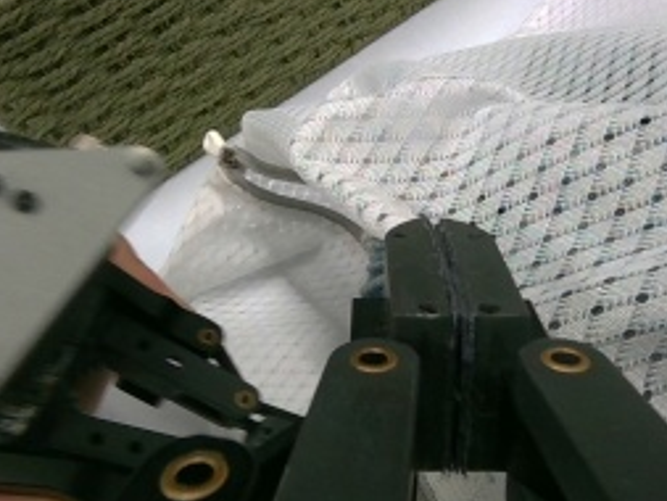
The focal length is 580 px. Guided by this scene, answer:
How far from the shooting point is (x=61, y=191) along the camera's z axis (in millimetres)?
118

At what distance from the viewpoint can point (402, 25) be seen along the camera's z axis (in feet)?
1.190

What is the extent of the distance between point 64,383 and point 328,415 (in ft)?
0.383

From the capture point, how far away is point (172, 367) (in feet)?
0.564

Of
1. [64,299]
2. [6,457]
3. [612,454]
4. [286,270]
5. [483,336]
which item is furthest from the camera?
[286,270]

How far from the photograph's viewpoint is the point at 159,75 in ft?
0.988

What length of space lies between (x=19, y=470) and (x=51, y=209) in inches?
2.67

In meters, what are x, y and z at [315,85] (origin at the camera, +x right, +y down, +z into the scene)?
(-0.011, -0.101, 0.351)

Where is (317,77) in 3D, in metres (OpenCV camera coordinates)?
(-0.009, -0.107, 0.354)

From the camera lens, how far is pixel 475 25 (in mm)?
341

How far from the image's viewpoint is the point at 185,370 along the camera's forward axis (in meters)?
0.173

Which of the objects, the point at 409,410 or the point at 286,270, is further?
the point at 286,270

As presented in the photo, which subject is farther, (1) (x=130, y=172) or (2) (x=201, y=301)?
(2) (x=201, y=301)

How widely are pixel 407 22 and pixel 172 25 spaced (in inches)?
5.95

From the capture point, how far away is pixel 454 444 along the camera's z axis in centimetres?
8.0

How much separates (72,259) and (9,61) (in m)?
0.196

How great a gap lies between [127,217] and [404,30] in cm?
28.5

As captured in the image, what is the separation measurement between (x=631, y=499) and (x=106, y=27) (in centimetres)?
29.1

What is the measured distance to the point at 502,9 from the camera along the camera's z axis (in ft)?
1.124

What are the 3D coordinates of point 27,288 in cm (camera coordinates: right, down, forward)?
(-5.5, 0.7, 10.8)

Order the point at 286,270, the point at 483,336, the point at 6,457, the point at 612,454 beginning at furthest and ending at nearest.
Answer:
the point at 286,270, the point at 6,457, the point at 483,336, the point at 612,454

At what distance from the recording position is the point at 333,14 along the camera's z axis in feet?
1.090

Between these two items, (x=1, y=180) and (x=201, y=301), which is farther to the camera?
(x=201, y=301)
